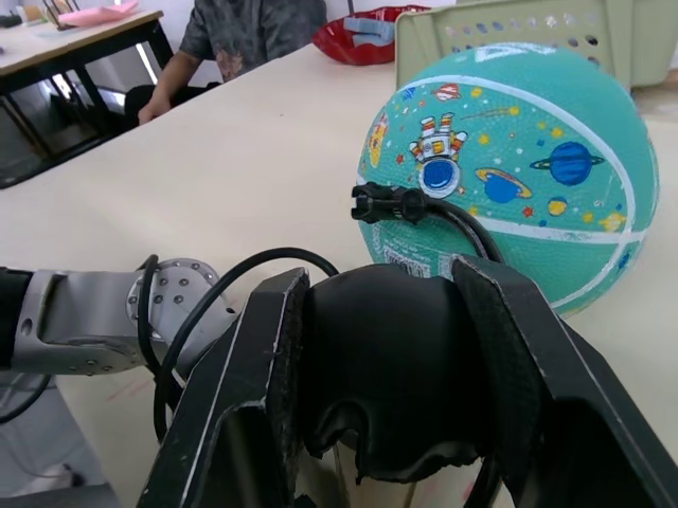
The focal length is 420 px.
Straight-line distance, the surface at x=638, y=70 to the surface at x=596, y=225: 35.3 cm.
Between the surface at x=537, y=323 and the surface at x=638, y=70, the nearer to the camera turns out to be the surface at x=537, y=323.
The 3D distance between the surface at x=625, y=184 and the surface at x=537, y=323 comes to 17.5 cm.
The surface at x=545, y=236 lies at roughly 19.5 cm from the camera.
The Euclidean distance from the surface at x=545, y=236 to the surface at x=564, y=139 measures 4.5 cm.
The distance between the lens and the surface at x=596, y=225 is 19.6 cm.
